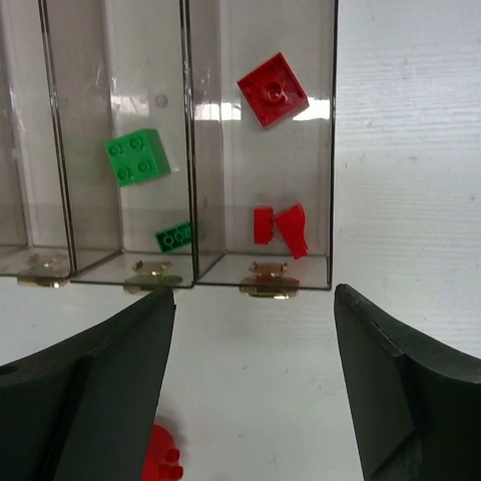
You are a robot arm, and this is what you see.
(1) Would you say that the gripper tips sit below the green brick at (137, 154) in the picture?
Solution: Yes.
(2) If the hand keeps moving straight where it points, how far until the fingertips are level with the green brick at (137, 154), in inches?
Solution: 5.2 in.
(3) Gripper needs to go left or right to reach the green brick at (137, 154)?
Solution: Left.
